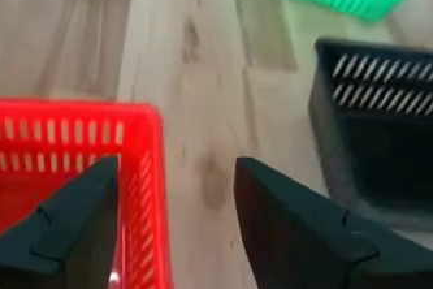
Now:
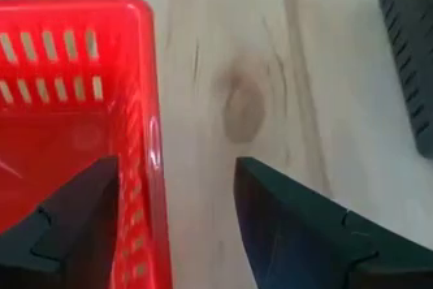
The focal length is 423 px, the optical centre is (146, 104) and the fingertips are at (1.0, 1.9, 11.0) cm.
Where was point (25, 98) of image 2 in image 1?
[65, 167]
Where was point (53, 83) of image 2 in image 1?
[88, 158]
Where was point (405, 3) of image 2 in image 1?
[321, 117]
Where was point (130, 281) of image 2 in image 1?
out of view
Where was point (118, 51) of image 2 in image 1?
[135, 138]
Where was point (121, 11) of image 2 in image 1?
[137, 111]
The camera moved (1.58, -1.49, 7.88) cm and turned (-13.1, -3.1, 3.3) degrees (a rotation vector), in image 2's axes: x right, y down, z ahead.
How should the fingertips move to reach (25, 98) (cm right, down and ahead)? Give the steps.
In image 1: (65, 167)
Lens distortion: small
Corrected for the turn = (65, 167) rotated by (13.1, 3.1, -3.3) degrees = (90, 73)
Parallax in x = 90 - 25 = 65 px
Pixels from centre = 90 - 146 = -56 px
Depth = (focal length * move right - pixels from centre * move ahead) / parallax = (423 * 1.58 - (-56) * 7.88) / 65 = (668.34 - (-441.28)) / 65 = 1109.62 / 65 = 17.1 cm
Right of the camera = (x - centre x) * depth / focal length = (25 - 146) * 17.1 / 423 = -4.9 cm
Down from the camera = (y - centre y) * depth / focal length = (98 - 104) * 17.1 / 423 = -0.2 cm
From the fingertips = (right, down, depth) - fingertips = (-4.9, -0.2, 17.1) - (1.0, 1.9, 11.0) = (-5.9, -2.1, 6.1) cm
Would closing now pinch that exact spot? no
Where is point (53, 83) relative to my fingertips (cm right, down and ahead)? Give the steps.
In image 1: (88, 158)
Lens distortion: small
Corrected for the turn = (88, 158) rotated by (13.1, 3.1, -3.3) degrees = (112, 63)
Parallax in x = 112 - 53 = 59 px
Pixels from centre = 112 - 146 = -34 px
Depth = (focal length * move right - pixels from centre * move ahead) / parallax = (423 * 1.58 - (-34) * 7.88) / 59 = (668.34 - (-267.92)) / 59 = 936.26 / 59 = 15.9 cm
Right of the camera = (x - centre x) * depth / focal length = (53 - 146) * 15.9 / 423 = -3.5 cm
Down from the camera = (y - centre y) * depth / focal length = (83 - 104) * 15.9 / 423 = -0.8 cm
From the fingertips = (right, down, depth) - fingertips = (-3.5, -0.8, 15.9) - (1.0, 1.9, 11.0) = (-4.5, -2.7, 4.9) cm
Would closing now pinch that exact spot? no
